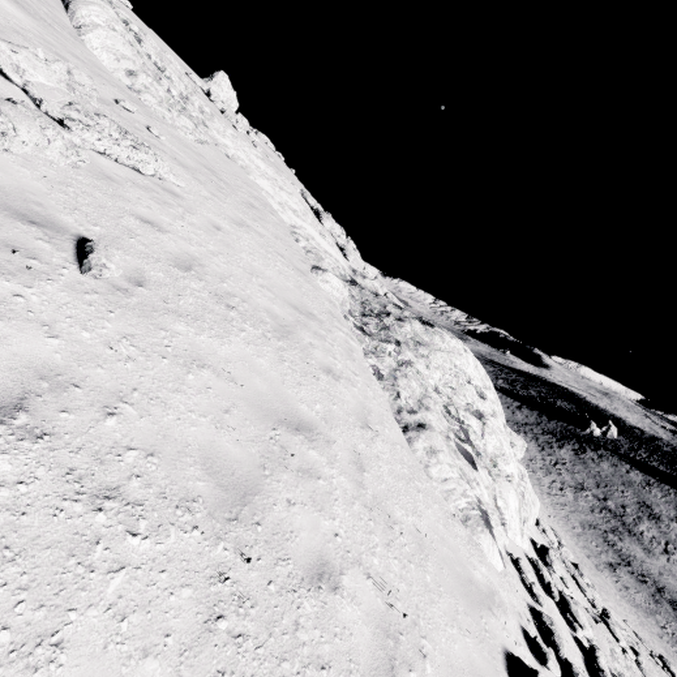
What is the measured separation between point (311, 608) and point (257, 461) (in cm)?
156

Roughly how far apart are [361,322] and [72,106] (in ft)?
28.2

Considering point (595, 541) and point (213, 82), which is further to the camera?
point (595, 541)

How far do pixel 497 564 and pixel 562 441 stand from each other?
205ft

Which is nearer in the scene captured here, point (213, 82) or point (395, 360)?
point (395, 360)

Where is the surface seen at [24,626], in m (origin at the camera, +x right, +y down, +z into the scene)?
(-1.82, 1.67, 2.39)

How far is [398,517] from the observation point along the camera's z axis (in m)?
6.52

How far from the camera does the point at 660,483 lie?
58.3 m

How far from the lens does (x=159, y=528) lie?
3.40 m

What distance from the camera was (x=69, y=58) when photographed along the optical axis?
404 inches

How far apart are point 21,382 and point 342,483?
399 centimetres

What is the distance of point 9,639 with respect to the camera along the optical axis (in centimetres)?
231

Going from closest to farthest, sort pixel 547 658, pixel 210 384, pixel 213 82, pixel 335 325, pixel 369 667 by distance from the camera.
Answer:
pixel 369 667 < pixel 210 384 < pixel 547 658 < pixel 335 325 < pixel 213 82

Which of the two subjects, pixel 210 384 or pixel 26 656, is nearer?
pixel 26 656

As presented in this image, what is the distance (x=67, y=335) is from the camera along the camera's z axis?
408cm

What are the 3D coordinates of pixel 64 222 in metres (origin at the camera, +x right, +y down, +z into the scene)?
(-3.67, -1.55, 5.37)

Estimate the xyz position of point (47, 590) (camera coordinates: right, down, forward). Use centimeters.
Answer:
(-182, 157, 258)

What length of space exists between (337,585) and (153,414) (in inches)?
102

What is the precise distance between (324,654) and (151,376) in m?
3.14

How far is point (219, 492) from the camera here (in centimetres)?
411

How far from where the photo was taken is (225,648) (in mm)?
3131

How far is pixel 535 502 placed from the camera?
20241mm

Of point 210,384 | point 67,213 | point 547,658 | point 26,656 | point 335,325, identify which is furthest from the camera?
point 335,325
